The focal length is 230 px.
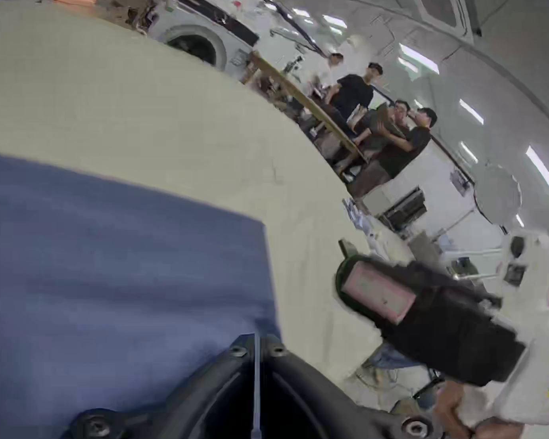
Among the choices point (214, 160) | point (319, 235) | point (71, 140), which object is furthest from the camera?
point (319, 235)

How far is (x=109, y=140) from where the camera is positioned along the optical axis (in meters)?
0.20

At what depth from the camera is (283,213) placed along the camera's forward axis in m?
0.39

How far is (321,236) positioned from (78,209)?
0.41 meters

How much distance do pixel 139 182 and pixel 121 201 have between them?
3.5cm

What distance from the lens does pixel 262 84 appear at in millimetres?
5748

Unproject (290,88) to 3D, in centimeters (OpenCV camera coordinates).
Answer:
(12.7, -92.3, 142.6)

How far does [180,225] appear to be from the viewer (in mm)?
206

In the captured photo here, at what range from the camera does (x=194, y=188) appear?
25.6cm

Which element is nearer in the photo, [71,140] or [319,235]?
[71,140]

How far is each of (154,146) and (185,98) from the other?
23.9 centimetres

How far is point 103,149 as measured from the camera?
0.599ft

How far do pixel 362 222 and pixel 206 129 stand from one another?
2.009 ft

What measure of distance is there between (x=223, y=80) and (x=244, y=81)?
70.8 centimetres

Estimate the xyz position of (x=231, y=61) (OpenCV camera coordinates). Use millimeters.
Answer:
(-244, -992, 1175)

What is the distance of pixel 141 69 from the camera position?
14.22 inches

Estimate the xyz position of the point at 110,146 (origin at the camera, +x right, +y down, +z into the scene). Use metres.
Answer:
(-0.173, -0.083, 0.193)

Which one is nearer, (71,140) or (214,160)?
(71,140)

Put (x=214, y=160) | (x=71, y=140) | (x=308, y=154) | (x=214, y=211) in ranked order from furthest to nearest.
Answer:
(x=308, y=154) > (x=214, y=160) > (x=214, y=211) > (x=71, y=140)

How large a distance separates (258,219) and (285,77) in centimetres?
140.7

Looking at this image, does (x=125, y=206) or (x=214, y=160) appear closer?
(x=125, y=206)

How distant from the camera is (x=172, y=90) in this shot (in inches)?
15.48

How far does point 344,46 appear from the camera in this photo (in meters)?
5.22
